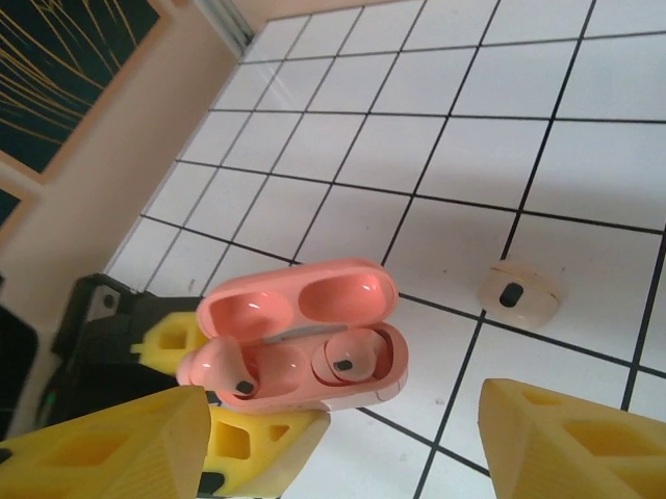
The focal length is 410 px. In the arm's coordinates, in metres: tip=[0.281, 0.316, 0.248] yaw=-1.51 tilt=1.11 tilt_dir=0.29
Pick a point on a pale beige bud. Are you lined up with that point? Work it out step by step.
Pale beige bud: pixel (520, 294)
Where the gripper would land, going straight down: (495, 483)
Error right in the image ≈ 0.047 m
Error up in the image ≈ 0.113 m
Image right, in the arm's axes = (cos(yaw), sin(yaw)) = (cos(-1.51), sin(-1.51)) = (0.061, -0.998)
Image up, in the arm's axes = (-sin(yaw), cos(yaw)) = (0.998, 0.061)
Move = error right · image right + error up · image up = 0.047 · (0.061, -0.998) + 0.113 · (0.998, 0.061) = (0.116, -0.040) m
New position = tip + move = (0.281, 0.316) + (0.116, -0.040) = (0.397, 0.276) m
Length of the move = √(0.116² + (-0.040)²) = 0.123 m
Lined up (within 0.02 m)? 0.123 ≥ 0.02, so no
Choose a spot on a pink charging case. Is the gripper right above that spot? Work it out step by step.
Pink charging case: pixel (359, 390)
Where the gripper would land, going straight down: (495, 483)
Error right in the image ≈ -0.005 m
Error up in the image ≈ 0.009 m
Image right, in the arm's axes = (cos(yaw), sin(yaw)) = (cos(-1.51), sin(-1.51)) = (0.061, -0.998)
Image up, in the arm's axes = (-sin(yaw), cos(yaw)) = (0.998, 0.061)
Move = error right · image right + error up · image up = -0.005 · (0.061, -0.998) + 0.009 · (0.998, 0.061) = (0.009, 0.006) m
New position = tip + move = (0.281, 0.316) + (0.009, 0.006) = (0.290, 0.322) m
Length of the move = √(0.009² + 0.006²) = 0.011 m
Lined up (within 0.02 m)? 0.011 < 0.02, so yes
